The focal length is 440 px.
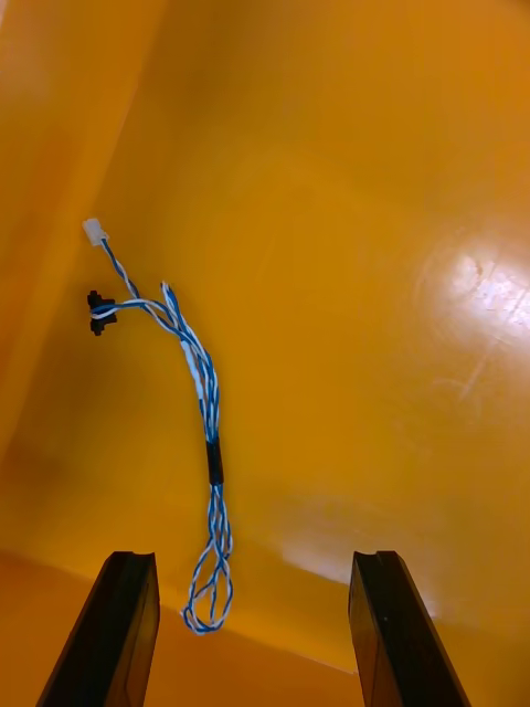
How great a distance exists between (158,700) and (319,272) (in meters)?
0.171

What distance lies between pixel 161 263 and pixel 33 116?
2.49 inches

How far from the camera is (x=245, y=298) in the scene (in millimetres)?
159

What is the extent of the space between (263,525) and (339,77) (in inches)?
6.69

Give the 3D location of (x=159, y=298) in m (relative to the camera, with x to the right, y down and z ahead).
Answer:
(-0.035, -0.020, 0.159)

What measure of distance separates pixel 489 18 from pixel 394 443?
5.85 inches

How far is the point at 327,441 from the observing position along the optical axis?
0.571 feet

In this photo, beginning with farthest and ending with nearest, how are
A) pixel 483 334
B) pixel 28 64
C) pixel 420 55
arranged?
1. pixel 483 334
2. pixel 420 55
3. pixel 28 64

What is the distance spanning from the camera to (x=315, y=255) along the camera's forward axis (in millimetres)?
156

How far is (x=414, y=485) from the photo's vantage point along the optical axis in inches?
7.09

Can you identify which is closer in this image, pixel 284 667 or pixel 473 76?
pixel 473 76

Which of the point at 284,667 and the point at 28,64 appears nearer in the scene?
the point at 28,64

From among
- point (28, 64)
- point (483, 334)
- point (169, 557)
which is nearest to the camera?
point (28, 64)

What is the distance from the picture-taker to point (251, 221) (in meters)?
0.152

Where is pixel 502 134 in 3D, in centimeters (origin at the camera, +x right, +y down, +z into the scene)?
(8.4, -7.4, 14.6)

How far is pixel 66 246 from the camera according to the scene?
15.1cm

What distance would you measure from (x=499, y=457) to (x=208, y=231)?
14.7cm

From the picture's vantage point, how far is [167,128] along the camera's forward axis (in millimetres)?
144

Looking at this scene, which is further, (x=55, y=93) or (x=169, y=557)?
(x=169, y=557)

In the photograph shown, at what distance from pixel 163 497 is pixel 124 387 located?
0.050 m

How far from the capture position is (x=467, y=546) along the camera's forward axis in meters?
0.188

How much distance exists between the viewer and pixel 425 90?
14.2cm

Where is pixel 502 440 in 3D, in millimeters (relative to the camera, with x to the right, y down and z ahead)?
(100, 35, 175)
